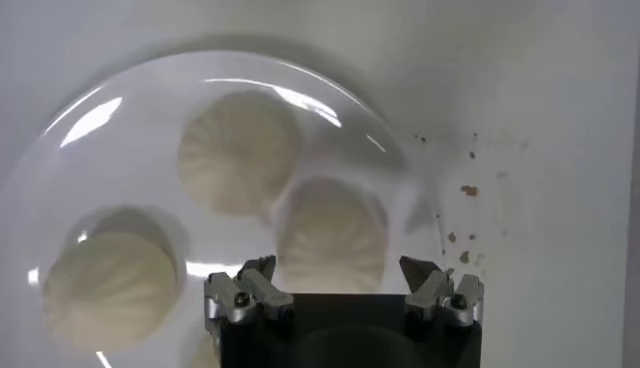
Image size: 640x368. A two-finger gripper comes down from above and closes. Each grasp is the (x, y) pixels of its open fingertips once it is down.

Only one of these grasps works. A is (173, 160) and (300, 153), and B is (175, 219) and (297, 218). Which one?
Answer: A

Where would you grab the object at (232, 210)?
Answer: [[188, 201], [286, 121]]

